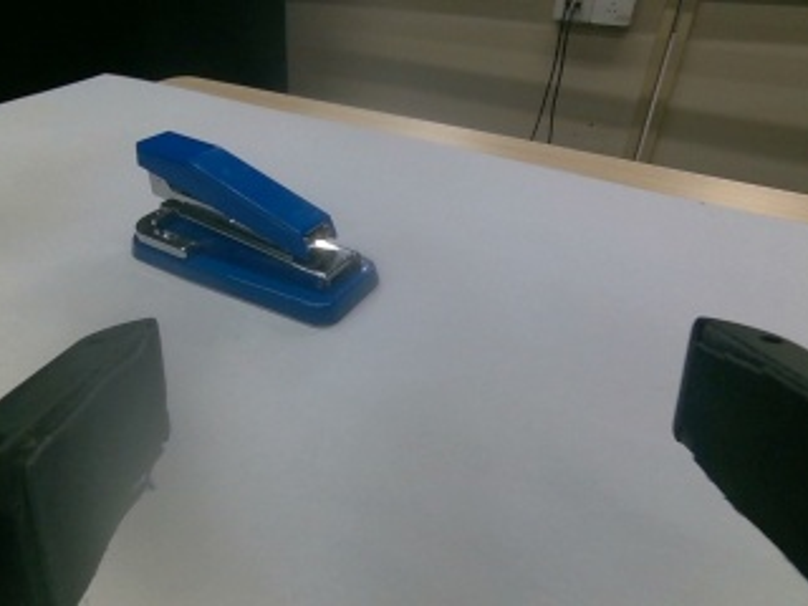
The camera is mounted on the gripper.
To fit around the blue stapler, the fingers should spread 5.7 centimeters.
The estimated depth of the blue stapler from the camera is 26.8 centimeters.
